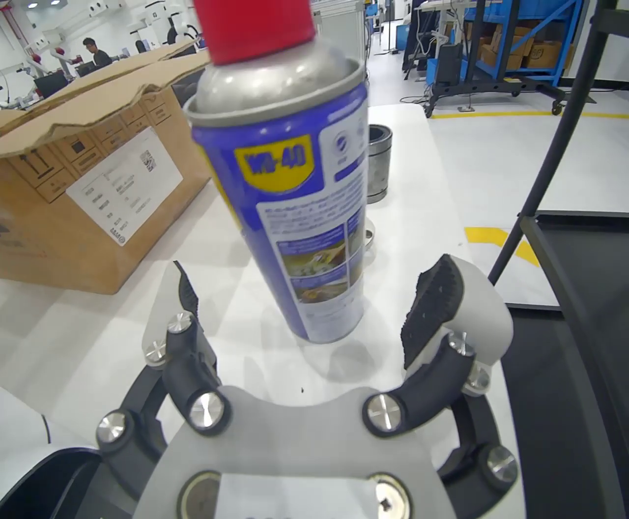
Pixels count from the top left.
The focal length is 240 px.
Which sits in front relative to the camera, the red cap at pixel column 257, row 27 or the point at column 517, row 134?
red cap at pixel column 257, row 27
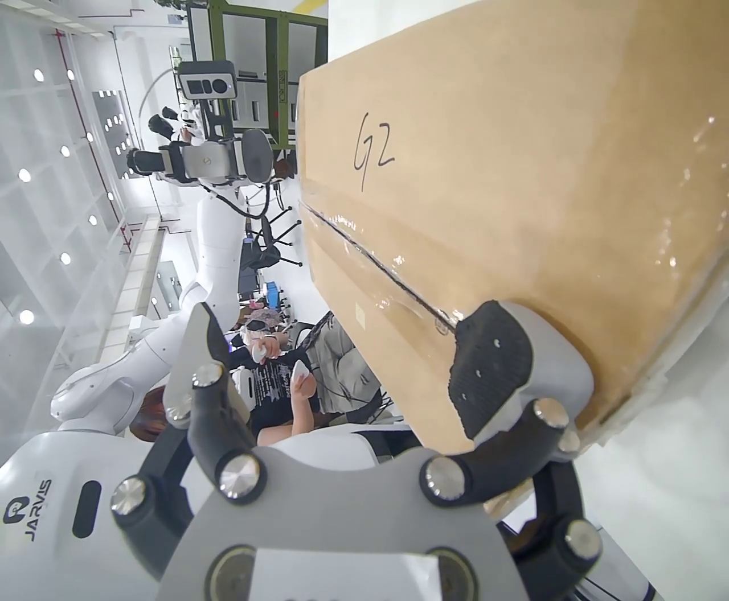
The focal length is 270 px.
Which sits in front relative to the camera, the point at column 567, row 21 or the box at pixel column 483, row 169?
point at column 567, row 21
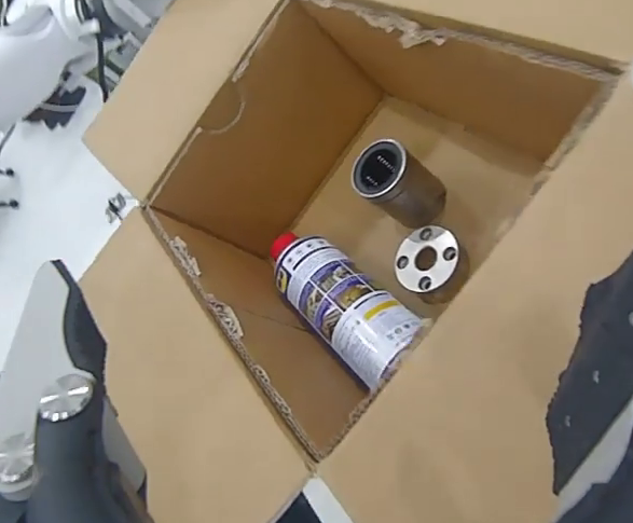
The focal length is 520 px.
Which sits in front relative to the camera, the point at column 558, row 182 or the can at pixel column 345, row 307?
point at column 558, row 182
